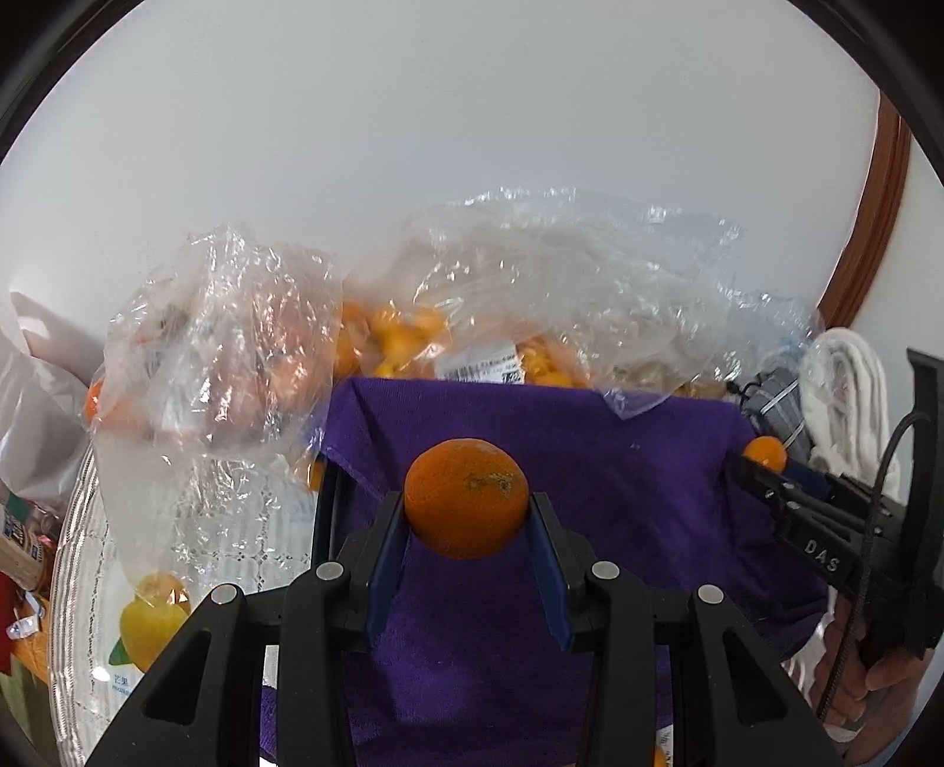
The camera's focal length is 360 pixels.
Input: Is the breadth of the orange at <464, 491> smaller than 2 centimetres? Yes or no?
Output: No
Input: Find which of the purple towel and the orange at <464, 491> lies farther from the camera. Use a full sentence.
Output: Of the purple towel and the orange at <464, 491>, the more remote from the camera is the purple towel.
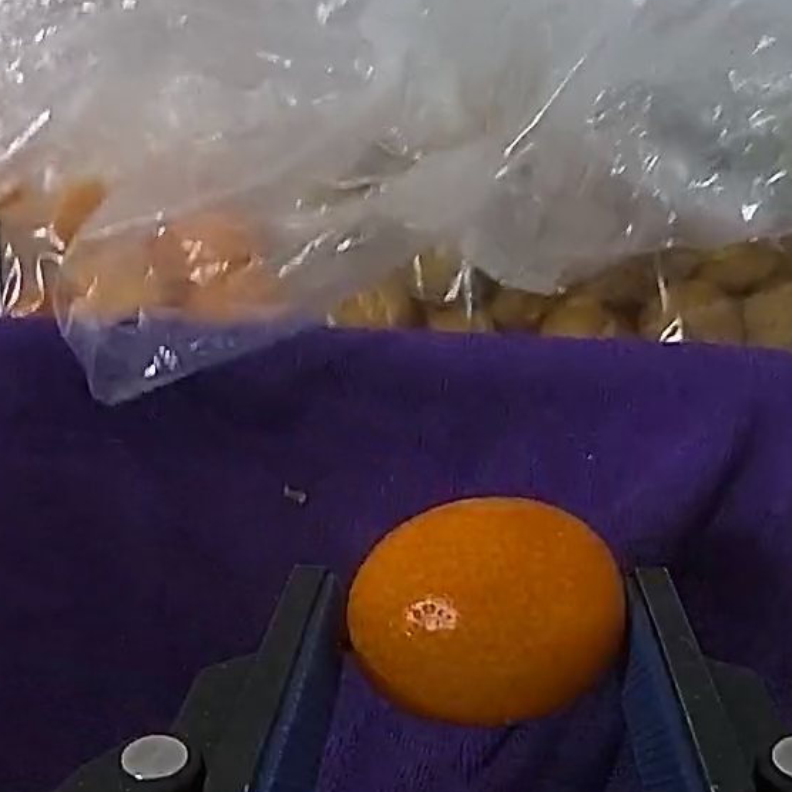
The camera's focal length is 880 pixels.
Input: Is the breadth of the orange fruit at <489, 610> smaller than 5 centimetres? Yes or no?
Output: Yes
